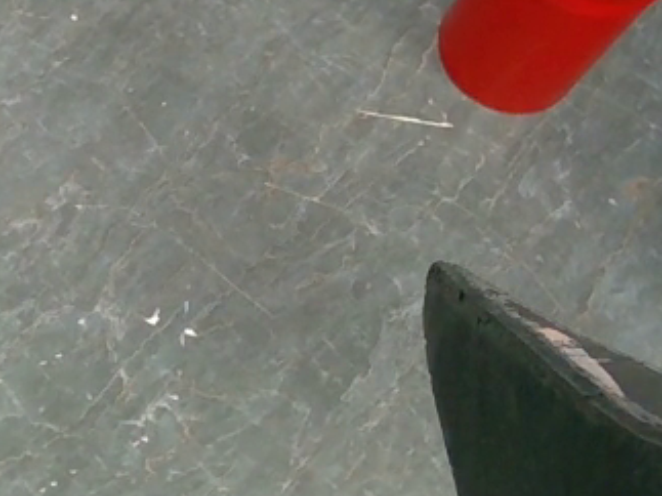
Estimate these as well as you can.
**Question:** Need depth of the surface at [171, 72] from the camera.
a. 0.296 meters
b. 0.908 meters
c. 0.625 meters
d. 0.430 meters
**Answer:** c

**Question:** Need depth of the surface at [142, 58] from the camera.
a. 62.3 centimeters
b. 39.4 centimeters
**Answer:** a

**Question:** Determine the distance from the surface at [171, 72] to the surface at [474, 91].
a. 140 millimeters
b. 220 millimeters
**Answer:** b

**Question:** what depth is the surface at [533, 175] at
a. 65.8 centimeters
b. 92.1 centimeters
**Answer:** a

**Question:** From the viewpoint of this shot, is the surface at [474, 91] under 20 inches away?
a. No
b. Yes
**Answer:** a

